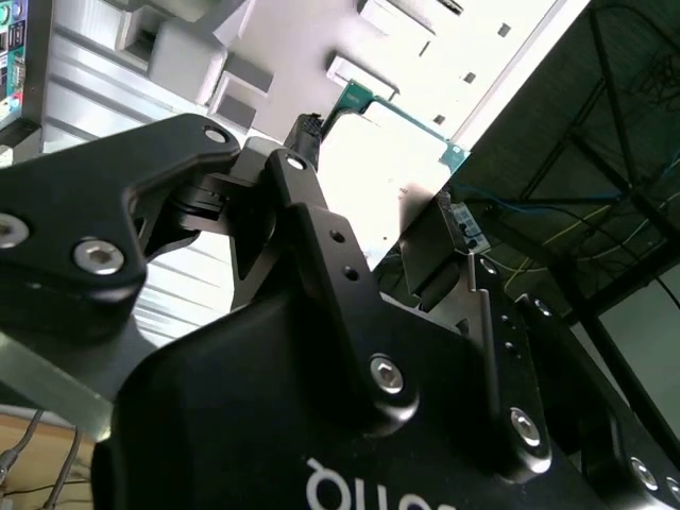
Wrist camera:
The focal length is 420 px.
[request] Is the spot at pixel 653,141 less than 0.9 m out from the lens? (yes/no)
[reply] No
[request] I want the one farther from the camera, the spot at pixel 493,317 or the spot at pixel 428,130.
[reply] The spot at pixel 428,130
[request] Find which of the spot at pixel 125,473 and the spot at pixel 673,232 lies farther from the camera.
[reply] The spot at pixel 673,232
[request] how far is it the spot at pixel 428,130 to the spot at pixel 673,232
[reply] Approximately 1.190 m
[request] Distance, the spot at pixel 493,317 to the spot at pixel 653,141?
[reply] Approximately 1.494 m
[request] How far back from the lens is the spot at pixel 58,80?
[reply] Approximately 0.333 m
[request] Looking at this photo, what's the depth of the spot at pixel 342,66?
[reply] Approximately 0.313 m
